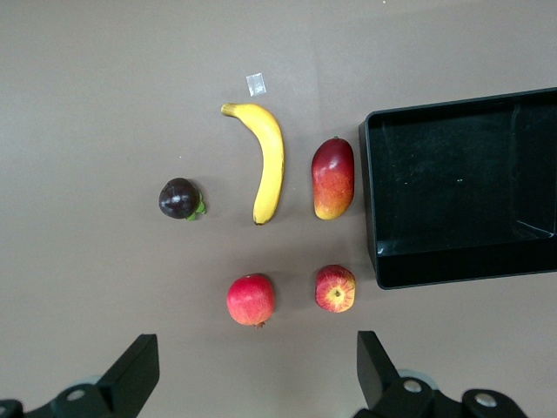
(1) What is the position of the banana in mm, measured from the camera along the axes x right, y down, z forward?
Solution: -39, -139, 492
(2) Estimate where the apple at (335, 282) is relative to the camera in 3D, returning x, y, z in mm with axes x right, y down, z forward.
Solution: 82, 106, 511
